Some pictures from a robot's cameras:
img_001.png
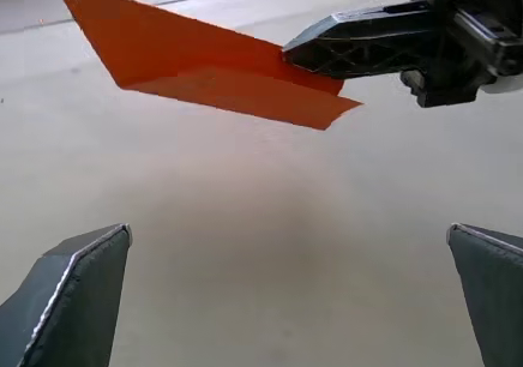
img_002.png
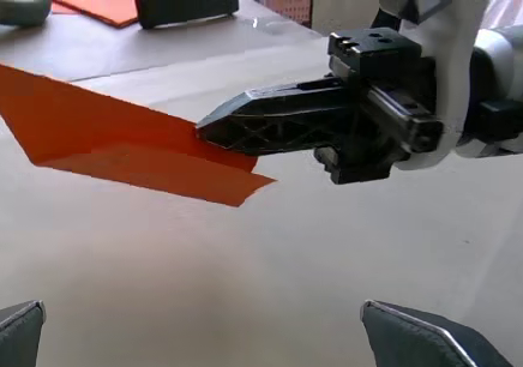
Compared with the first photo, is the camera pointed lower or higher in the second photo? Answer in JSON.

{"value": "higher"}

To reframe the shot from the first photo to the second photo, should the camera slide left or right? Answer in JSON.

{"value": "right"}

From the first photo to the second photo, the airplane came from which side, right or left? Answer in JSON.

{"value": "right"}

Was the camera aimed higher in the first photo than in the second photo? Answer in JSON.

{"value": "no"}

